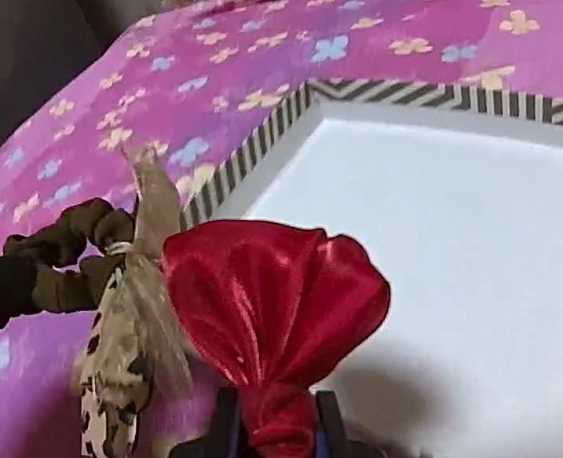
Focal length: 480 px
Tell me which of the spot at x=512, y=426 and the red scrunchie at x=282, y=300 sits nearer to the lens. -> the red scrunchie at x=282, y=300
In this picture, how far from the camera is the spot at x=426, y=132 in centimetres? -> 32.0 centimeters
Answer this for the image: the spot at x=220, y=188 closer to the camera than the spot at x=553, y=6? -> yep
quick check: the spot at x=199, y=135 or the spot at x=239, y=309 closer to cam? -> the spot at x=239, y=309
